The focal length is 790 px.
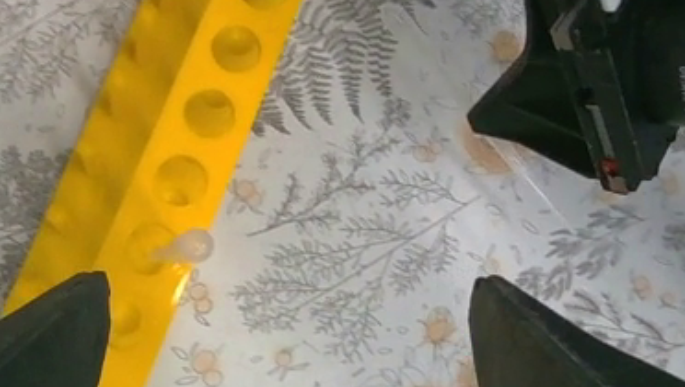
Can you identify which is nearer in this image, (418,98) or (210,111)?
(210,111)

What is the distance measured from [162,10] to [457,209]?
0.200 meters

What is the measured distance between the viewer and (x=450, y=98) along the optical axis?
0.474 m

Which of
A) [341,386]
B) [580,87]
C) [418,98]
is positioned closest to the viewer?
[580,87]

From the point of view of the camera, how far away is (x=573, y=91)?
315 mm

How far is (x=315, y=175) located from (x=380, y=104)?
0.058 m

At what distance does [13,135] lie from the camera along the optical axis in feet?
1.327

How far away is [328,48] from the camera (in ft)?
1.500

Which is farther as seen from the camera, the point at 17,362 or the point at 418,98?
the point at 418,98

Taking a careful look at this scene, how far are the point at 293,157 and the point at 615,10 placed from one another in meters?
0.209

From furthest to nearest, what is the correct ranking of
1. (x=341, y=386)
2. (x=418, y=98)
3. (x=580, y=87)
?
(x=418, y=98)
(x=341, y=386)
(x=580, y=87)

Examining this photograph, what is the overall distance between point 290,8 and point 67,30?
13.9 centimetres

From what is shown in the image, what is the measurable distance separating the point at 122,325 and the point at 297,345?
0.128m

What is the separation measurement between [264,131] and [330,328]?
11.5 centimetres

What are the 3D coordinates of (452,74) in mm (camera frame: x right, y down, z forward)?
(65, -71, 476)

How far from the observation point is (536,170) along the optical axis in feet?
1.585

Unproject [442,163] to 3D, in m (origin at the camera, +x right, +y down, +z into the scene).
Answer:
(0.058, -0.018, 0.467)

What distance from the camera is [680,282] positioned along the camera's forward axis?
500 mm

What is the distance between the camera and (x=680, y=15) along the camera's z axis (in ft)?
0.921

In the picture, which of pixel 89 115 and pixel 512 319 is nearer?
pixel 512 319

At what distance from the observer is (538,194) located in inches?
18.95

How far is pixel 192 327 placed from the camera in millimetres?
417

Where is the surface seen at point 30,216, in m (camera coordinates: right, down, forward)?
(-0.162, 0.012, 0.402)
